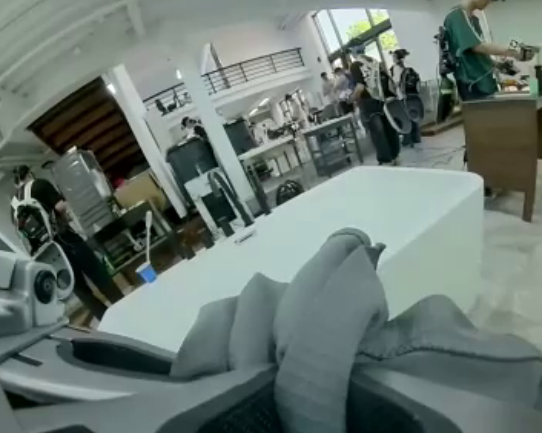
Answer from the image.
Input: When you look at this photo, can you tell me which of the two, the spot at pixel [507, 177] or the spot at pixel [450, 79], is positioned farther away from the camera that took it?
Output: The spot at pixel [450, 79].
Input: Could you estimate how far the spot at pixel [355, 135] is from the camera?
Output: 11.1 feet.
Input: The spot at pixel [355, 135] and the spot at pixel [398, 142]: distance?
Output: 2.9 feet.
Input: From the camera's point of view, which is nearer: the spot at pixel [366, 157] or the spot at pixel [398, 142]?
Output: The spot at pixel [398, 142].
